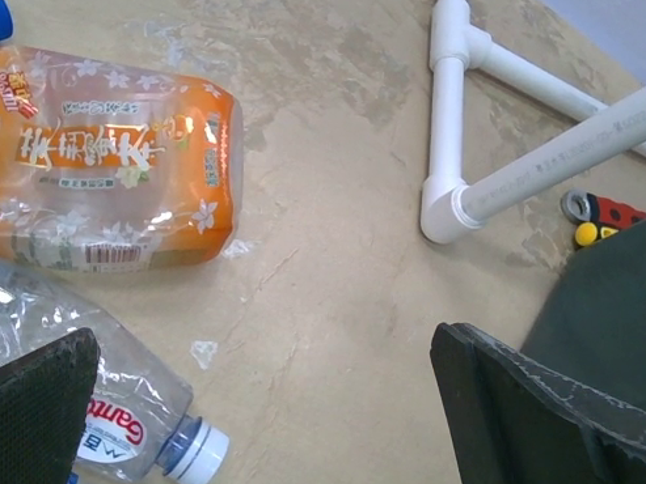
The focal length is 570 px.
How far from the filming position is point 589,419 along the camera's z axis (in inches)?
3.39

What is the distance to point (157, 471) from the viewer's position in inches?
11.83

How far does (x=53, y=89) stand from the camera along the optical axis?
281mm

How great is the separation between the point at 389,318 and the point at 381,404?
6.0 cm

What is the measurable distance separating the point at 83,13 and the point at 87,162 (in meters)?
0.152

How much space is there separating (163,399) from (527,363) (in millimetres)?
199

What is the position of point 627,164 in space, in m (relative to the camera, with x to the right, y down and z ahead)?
(0.316, -0.081, 0.599)

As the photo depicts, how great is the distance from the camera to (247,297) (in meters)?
0.357

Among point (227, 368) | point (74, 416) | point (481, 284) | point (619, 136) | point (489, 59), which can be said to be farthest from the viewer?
point (489, 59)

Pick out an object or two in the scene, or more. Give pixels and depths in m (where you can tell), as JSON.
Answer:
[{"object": "orange bottle", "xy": [88, 161], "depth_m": 0.276}, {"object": "clear white-capped bottle", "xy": [121, 377]}]

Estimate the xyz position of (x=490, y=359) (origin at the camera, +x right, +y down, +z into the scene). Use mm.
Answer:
(34, 24, 117)

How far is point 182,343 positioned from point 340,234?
0.137 m

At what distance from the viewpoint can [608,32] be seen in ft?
2.150

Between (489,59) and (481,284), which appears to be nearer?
(481,284)

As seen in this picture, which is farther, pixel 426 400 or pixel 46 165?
pixel 426 400

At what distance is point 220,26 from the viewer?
1.367ft

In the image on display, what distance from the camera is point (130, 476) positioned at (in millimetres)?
264

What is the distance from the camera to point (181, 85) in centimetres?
29.9
